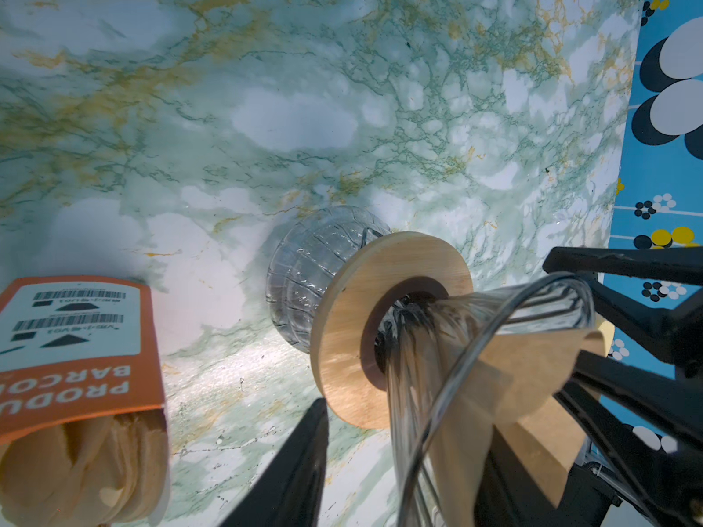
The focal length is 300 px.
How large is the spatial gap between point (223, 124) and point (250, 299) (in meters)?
0.110

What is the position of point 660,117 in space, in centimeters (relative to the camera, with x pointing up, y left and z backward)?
(23.0, -52.4, -41.5)

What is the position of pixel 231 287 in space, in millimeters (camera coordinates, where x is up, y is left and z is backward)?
(-14, 80, -218)

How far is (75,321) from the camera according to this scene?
140mm

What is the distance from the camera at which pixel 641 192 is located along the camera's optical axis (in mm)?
464

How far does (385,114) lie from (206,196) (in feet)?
0.471

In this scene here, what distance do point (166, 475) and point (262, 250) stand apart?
0.406 feet

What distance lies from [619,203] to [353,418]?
2.130ft

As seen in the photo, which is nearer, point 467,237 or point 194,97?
point 194,97

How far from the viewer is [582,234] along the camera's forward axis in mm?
431

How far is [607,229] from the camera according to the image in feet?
1.546

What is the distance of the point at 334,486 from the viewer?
0.310 meters

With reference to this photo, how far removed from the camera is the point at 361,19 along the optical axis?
206 mm

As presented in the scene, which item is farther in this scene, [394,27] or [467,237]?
[467,237]

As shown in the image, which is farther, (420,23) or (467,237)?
(467,237)

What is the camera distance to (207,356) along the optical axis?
0.735 ft

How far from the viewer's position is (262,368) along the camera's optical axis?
9.60 inches
